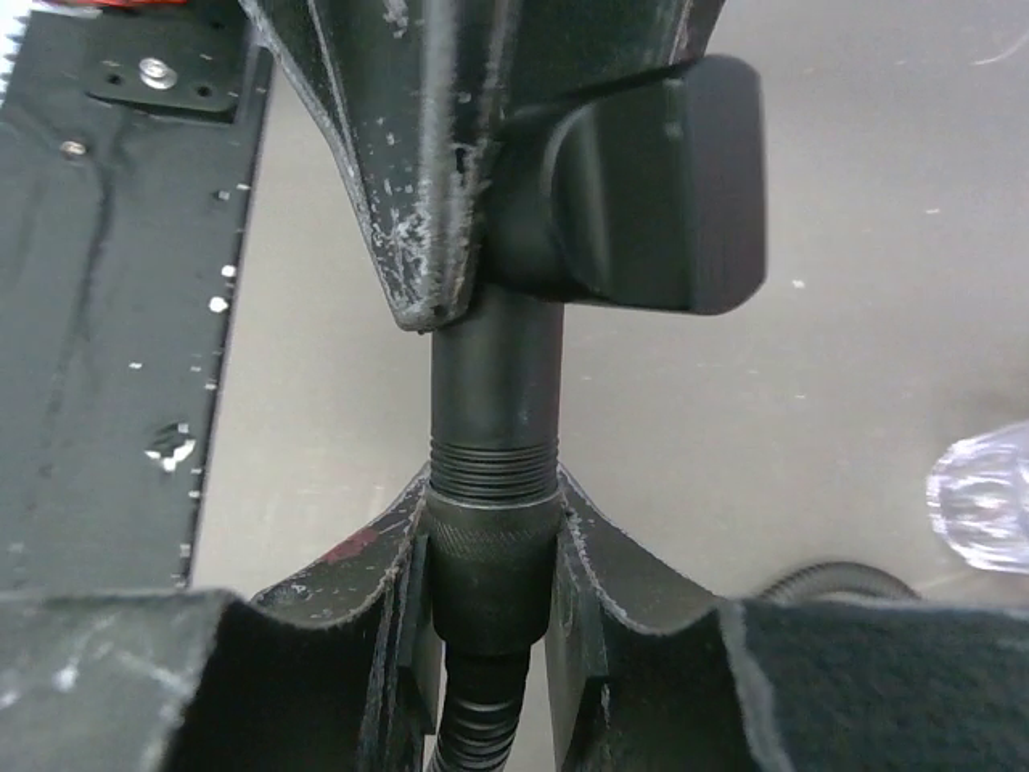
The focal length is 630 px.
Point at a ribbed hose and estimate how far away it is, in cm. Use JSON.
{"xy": [484, 687], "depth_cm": 10.9}
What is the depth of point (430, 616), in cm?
10.3
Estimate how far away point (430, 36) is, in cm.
6.3
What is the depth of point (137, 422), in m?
0.267
